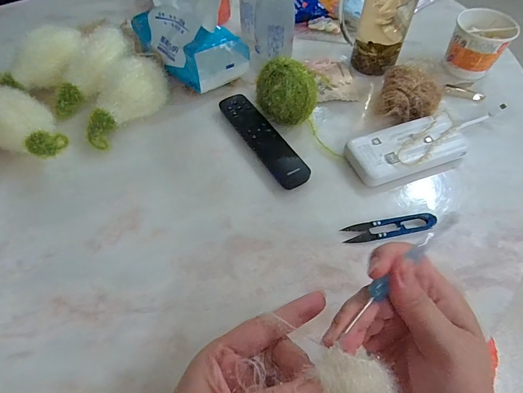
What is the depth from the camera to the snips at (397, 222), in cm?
37.0
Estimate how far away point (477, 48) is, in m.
0.480
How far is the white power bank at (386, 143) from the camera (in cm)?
42.6
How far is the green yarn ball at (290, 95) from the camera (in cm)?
44.4
